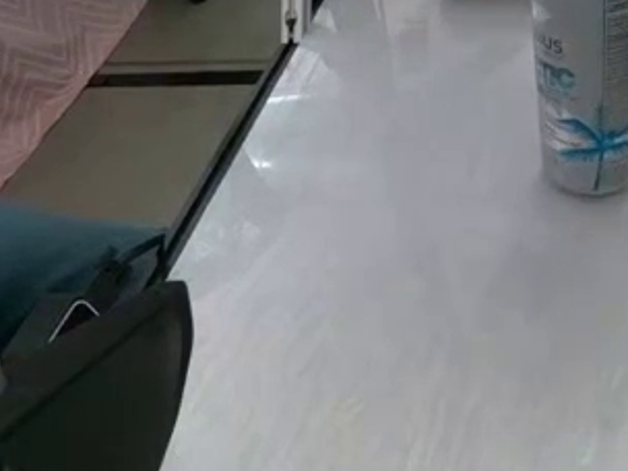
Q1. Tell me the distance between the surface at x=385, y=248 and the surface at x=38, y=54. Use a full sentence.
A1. Taking depth into account, the surface at x=385, y=248 and the surface at x=38, y=54 are 80.8 inches apart.

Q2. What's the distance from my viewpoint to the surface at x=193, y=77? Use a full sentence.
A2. The z-distance from the camera to the surface at x=193, y=77 is 81.5 inches.

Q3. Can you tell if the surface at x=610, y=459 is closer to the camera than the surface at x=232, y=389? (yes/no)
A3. yes

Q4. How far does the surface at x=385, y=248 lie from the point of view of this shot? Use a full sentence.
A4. The scene depth at the surface at x=385, y=248 is 15.3 inches.

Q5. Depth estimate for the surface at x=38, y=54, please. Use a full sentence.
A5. From where the picture was taken, the surface at x=38, y=54 is about 84.3 inches away.

